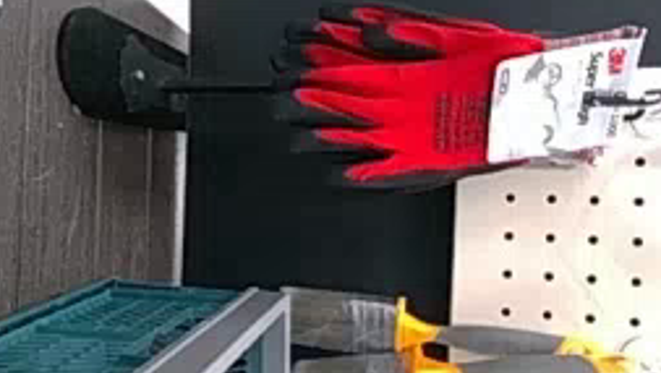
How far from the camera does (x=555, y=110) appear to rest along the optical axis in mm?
374

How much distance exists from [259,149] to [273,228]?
76 millimetres

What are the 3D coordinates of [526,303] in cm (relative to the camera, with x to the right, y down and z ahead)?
(14.6, 8.9, 43.9)

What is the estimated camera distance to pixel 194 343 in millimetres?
281

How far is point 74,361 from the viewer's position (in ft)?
0.90

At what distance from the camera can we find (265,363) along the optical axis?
40.1 centimetres

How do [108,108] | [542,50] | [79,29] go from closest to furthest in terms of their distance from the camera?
[542,50]
[79,29]
[108,108]

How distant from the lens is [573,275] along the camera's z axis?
43.4 centimetres

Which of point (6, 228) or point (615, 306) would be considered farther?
point (615, 306)

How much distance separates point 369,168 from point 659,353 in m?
0.25

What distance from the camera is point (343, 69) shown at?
353 millimetres

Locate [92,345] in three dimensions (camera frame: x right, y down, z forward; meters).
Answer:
(-0.133, 0.089, 0.300)

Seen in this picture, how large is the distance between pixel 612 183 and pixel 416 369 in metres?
0.20

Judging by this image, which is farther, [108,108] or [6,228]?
[108,108]

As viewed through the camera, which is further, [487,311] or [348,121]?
[487,311]

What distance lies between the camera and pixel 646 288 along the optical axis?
1.394 feet

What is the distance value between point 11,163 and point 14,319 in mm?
95

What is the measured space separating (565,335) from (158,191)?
36.0cm

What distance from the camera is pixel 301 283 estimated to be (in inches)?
20.56

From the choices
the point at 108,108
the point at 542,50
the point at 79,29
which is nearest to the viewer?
the point at 542,50

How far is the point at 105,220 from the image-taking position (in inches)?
16.90

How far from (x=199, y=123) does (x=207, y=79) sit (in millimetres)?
66

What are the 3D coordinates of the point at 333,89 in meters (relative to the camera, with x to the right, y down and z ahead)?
(0.000, -0.060, 0.358)
